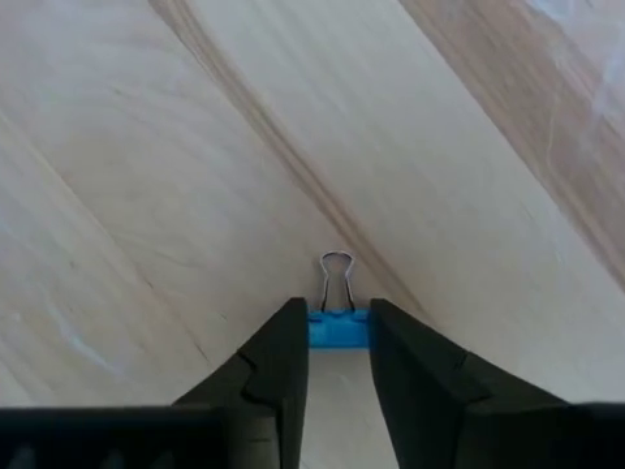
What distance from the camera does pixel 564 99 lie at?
9.5 centimetres

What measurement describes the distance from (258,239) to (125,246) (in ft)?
0.104

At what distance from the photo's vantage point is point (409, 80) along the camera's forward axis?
0.095 metres

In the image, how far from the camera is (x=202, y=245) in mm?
98

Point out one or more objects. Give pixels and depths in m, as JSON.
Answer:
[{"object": "small blue binder clip", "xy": [339, 330], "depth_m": 0.097}]

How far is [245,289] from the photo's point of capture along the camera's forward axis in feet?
0.323

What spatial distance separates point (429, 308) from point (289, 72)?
63mm

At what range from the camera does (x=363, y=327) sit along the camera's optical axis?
0.322 feet

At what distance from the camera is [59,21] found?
3.66 inches

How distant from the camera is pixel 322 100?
9.5 cm

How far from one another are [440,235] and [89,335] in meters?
0.087

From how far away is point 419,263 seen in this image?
0.098m

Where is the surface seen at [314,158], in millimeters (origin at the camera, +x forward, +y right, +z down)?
(96, 0, -17)

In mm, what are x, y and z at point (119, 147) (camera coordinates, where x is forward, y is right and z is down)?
(95, -45, -20)
